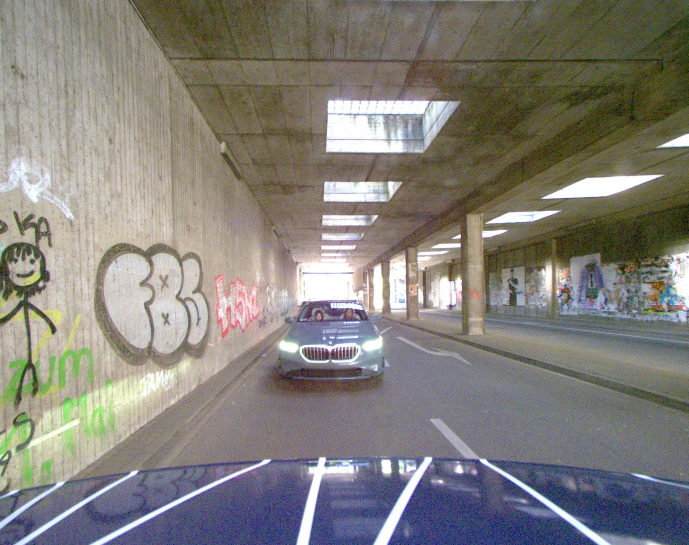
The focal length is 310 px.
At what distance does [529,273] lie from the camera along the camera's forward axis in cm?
2102

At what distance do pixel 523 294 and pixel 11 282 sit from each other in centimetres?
2402

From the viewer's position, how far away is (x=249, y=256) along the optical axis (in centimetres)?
963

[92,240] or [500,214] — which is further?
[500,214]

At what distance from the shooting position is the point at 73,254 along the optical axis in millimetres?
2576

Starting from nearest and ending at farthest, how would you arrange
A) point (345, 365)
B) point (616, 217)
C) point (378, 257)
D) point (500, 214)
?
point (345, 365) < point (500, 214) < point (616, 217) < point (378, 257)

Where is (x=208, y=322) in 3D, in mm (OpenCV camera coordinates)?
(-2627, 945, 5728)

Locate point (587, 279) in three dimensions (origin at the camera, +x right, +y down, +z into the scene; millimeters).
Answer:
(11984, 444, 16590)

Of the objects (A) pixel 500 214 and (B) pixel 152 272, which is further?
(A) pixel 500 214

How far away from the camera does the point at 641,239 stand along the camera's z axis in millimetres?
14084

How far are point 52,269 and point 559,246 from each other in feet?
70.7

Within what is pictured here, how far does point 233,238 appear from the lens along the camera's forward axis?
7690 mm

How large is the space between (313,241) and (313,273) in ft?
89.0

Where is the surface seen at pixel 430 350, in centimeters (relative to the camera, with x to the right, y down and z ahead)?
(249, 233, 928)

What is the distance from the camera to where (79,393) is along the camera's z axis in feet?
8.22

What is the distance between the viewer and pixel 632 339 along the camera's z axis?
11294mm

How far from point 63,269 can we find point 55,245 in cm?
21

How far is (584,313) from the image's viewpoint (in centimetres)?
1669

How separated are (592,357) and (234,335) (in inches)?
347

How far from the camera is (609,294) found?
1534 centimetres

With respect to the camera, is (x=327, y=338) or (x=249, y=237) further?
(x=249, y=237)

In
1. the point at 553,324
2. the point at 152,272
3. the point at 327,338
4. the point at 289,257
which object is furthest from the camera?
the point at 289,257

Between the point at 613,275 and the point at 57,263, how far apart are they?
63.4 feet
